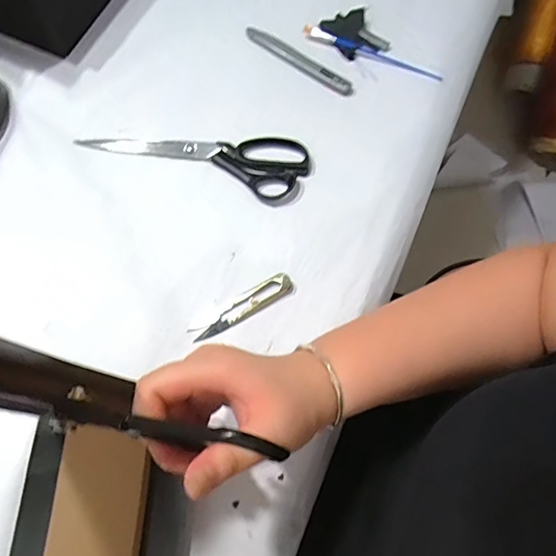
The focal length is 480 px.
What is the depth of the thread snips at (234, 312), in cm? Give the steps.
Opposite edges: (194, 339), (292, 282)
Real size parallel to the image plane ≈ 10.5 cm
Apparent size = sqrt((292 - 194)^2 + (339 - 282)^2) = 113 px
Distance = focal length * real size / apparent size = 480 * 10.5 / 113 = 44.6 cm
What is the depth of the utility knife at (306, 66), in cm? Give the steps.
Opposite edges: (246, 28), (352, 93)
Real size parallel to the image plane ≈ 14.0 cm
Apparent size = sqrt((352 - 246)^2 + (93 - 28)^2) = 124 px
Distance = focal length * real size / apparent size = 480 * 14.0 / 124 = 54.2 cm
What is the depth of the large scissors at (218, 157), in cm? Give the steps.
Opposite edges: (76, 145), (302, 145)
Real size parallel to the image plane ≈ 23.3 cm
Apparent size = 302 - 76 = 226 px
Distance = focal length * real size / apparent size = 480 * 23.3 / 226 = 49.5 cm
